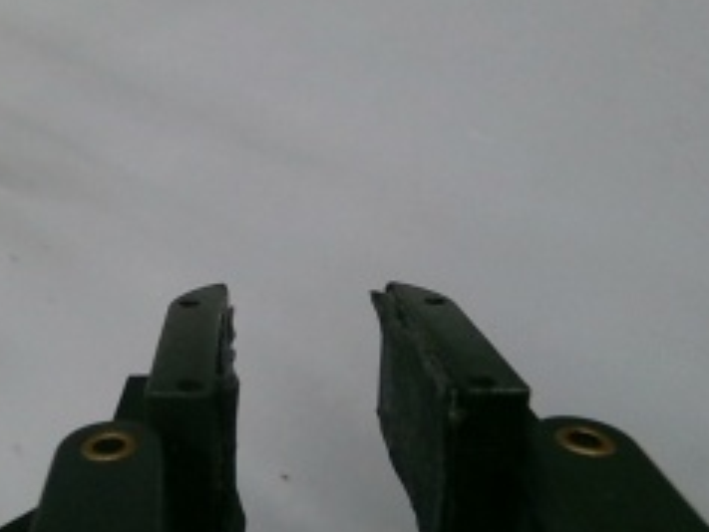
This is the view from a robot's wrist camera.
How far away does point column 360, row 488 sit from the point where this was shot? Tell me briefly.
Looks like 14.8 cm.
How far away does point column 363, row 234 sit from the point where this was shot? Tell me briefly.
Looks like 19.2 cm.
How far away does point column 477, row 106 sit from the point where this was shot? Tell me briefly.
Looks like 22.4 cm.
